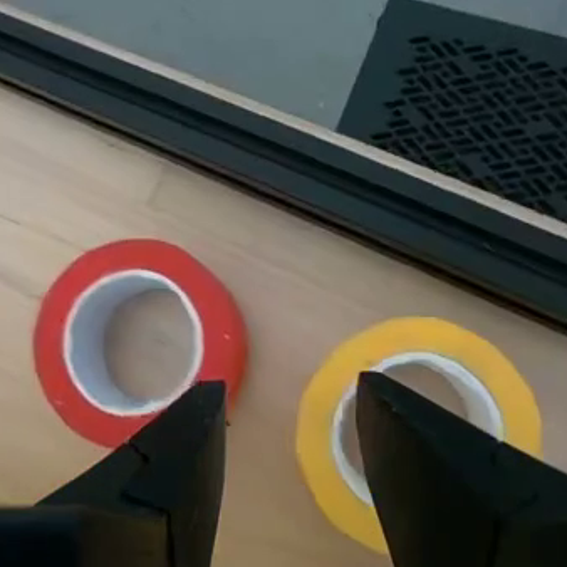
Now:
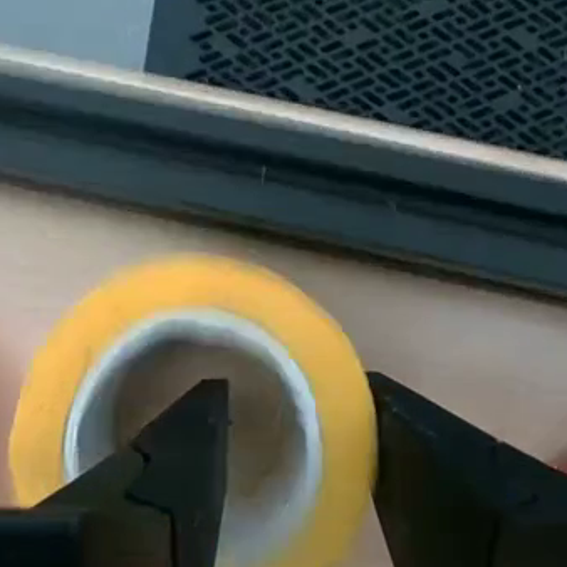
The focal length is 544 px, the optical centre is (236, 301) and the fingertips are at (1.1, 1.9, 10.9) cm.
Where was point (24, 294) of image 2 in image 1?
[301, 295]
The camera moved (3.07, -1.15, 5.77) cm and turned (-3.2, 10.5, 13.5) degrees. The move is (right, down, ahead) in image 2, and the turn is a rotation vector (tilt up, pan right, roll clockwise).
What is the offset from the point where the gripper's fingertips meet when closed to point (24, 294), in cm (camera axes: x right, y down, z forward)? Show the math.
Same point in image 1: (301, 295)
Lens distortion: small
Without the rotation = (301, 295) rotated by (3.2, -10.5, -13.5) degrees = (195, 262)
Parallax in x = 195 - 24 = 171 px
Pixels from centre = 195 - 236 = -41 px
Depth = (focal length * move right - pixels from centre * move ahead) / parallax = (544 * 3.07 - (-41) * 5.77) / 171 = (1670.08 - (-236.57)) / 171 = 1906.65 / 171 = 11.2 cm
Right of the camera = (x - centre x) * depth / focal length = (24 - 236) * 11.2 / 544 = -4.4 cm
Down from the camera = (y - centre y) * depth / focal length = (294 - 301) * 11.2 / 544 = -0.1 cm
From the fingertips = (right, down, depth) - fingertips = (-4.4, -0.1, 11.2) - (1.1, 1.9, 10.9) = (-5.5, -2.0, 0.3) cm
If I closed now, would that point be between the fingertips? no
